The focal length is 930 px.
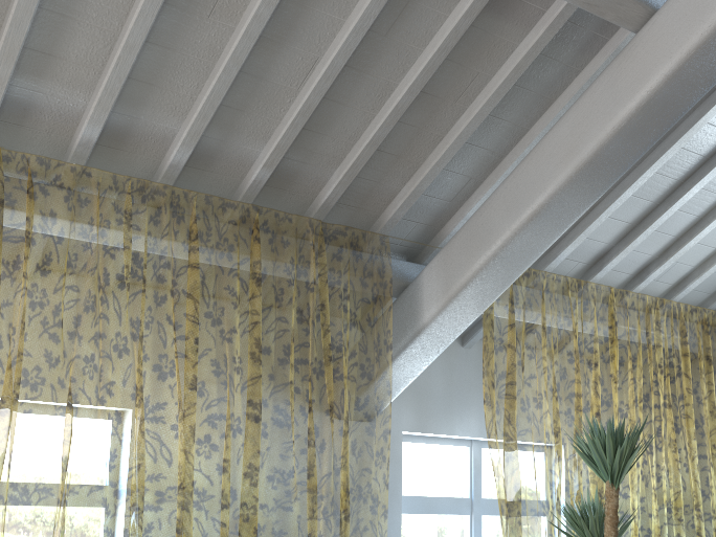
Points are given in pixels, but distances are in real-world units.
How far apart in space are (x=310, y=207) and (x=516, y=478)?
59.6ft

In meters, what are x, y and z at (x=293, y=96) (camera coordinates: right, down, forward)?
(-0.30, -0.79, 4.36)

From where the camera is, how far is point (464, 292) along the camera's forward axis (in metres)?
4.92

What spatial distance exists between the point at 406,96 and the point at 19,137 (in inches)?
69.3

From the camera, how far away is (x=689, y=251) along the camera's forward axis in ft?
20.4

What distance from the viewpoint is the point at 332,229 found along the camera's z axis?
10745 millimetres

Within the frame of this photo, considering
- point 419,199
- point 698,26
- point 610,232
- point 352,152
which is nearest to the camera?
point 698,26

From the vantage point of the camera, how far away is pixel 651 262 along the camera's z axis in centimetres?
622

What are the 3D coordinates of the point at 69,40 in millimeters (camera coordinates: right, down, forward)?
(-1169, -923, 3860)

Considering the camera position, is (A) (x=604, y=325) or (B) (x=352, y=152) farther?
(A) (x=604, y=325)

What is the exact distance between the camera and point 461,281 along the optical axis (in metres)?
4.88

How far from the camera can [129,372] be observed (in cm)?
966

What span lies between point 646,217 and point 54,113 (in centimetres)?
355

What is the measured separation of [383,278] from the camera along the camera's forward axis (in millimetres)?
10690

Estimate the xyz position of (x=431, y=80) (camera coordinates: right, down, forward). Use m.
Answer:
(0.35, -0.90, 4.48)

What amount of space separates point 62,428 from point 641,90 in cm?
717

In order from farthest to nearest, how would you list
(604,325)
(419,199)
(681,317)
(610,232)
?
(681,317), (604,325), (610,232), (419,199)

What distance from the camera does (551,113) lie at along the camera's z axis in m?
4.79

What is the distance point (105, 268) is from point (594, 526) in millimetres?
6906

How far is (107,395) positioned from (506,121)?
5.63m

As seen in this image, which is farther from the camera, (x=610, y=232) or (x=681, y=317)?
(x=681, y=317)

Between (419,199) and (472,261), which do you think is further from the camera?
(419,199)

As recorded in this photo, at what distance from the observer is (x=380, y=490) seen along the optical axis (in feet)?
32.5
